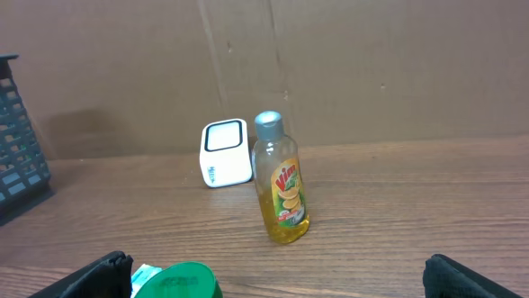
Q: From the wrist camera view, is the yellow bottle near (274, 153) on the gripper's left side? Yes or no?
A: yes
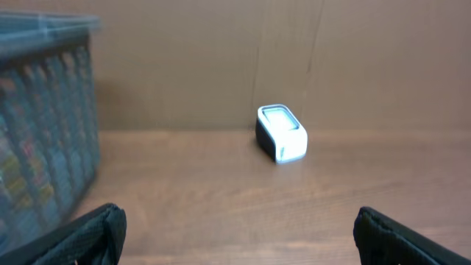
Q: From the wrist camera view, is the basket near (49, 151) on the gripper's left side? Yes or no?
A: yes
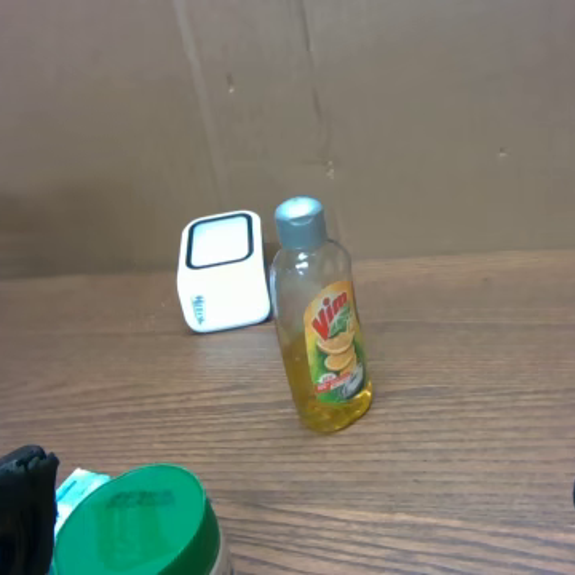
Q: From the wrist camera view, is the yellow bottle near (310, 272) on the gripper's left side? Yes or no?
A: yes
